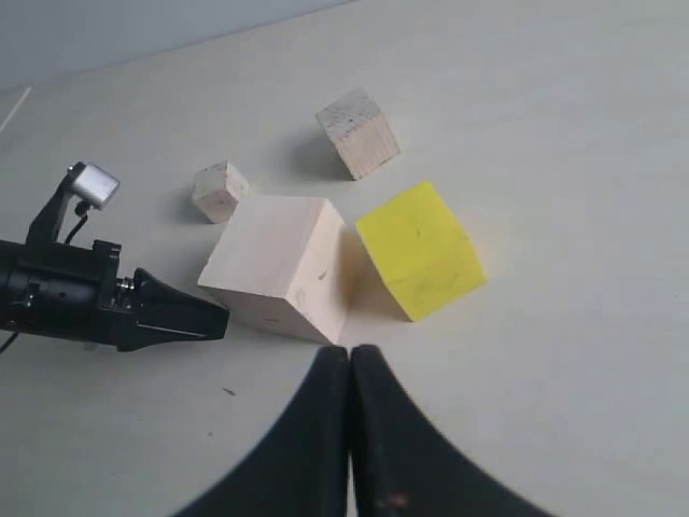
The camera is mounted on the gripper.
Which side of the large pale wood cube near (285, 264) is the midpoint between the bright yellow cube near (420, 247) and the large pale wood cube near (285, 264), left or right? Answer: right
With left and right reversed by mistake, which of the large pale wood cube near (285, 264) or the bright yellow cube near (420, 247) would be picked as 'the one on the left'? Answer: the bright yellow cube
